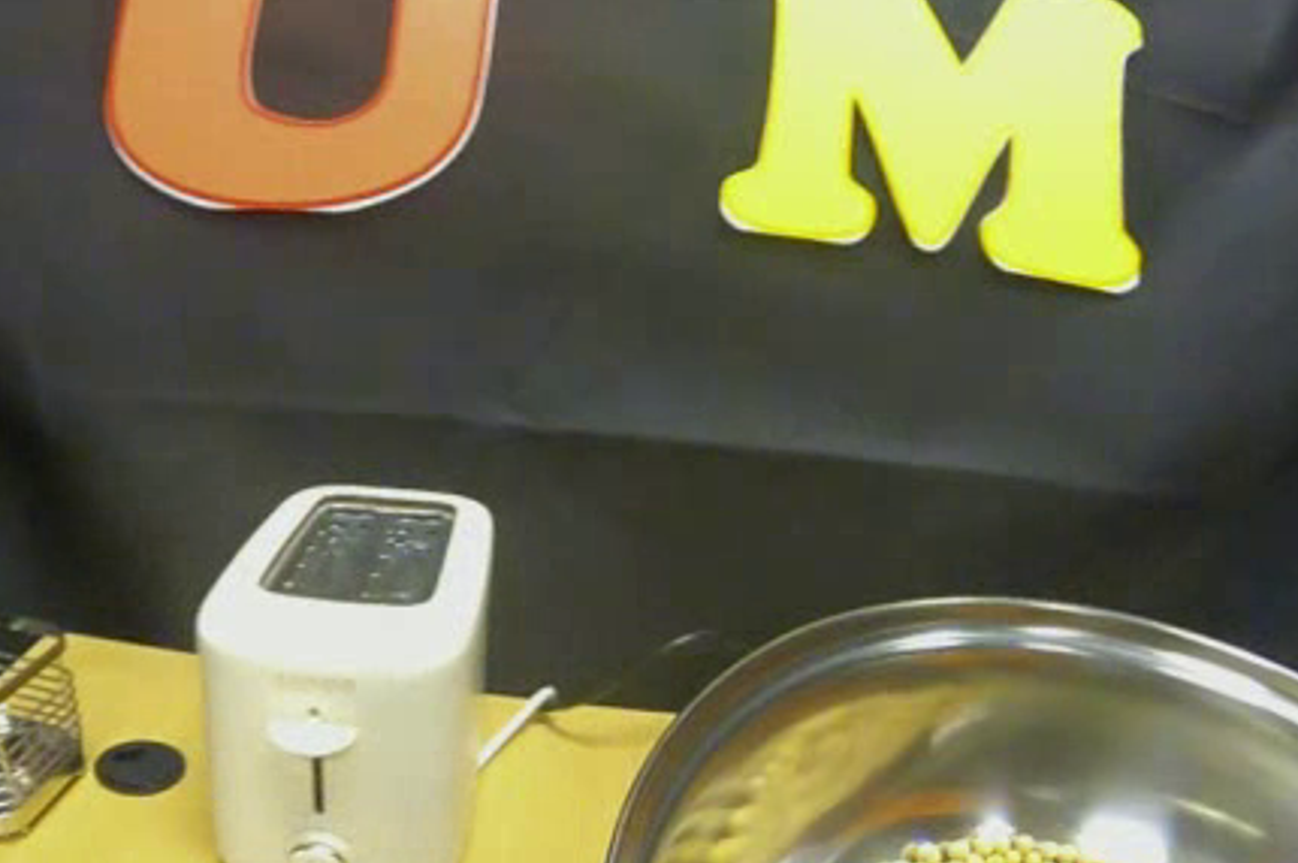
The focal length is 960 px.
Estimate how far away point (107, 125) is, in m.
0.616
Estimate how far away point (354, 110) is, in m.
0.629
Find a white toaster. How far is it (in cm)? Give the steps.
Position in the image: (303, 665)
Edges: (202, 681), (476, 701)
Apparent size = √((476 - 202)² + (701 - 681)²) = 275 px
Physical size ≈ 10.8 cm
Depth = focal length · physical size / apparent size = 960 · 10.8 / 275 = 37.7 cm
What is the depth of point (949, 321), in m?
0.655
